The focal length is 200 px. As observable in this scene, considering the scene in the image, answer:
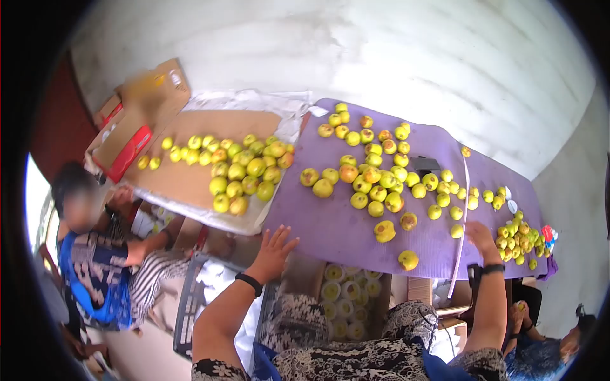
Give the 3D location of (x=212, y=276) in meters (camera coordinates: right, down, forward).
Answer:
(-0.466, 0.333, 0.674)

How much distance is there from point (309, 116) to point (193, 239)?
2.713ft

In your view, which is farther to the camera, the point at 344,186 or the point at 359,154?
the point at 359,154

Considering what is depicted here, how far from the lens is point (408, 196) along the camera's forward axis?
2.339 feet

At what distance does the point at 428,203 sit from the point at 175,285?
4.512ft

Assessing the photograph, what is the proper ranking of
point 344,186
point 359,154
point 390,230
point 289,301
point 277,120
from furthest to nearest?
point 277,120 > point 359,154 > point 344,186 > point 390,230 > point 289,301

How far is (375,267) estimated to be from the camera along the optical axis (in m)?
0.57

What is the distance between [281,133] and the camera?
2.692 feet

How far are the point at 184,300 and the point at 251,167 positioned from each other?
0.59m

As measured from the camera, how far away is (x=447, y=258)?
587 millimetres

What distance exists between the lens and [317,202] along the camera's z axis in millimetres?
662

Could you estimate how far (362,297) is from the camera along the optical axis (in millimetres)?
742

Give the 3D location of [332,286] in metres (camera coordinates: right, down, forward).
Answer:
(0.032, 0.341, 0.685)

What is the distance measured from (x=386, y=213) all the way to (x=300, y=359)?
53.9 cm

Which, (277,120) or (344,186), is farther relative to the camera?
(277,120)

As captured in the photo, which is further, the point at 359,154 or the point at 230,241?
the point at 230,241

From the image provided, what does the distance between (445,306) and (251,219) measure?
40.87 inches

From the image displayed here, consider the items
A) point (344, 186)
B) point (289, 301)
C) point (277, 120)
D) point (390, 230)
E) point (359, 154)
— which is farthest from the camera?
point (277, 120)

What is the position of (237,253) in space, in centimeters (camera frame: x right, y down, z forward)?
(-44.8, 29.4, 91.3)

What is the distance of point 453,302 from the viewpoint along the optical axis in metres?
0.77

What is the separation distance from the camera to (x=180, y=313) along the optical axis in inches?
19.81

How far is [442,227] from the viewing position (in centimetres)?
65.0

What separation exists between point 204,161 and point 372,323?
3.378 feet
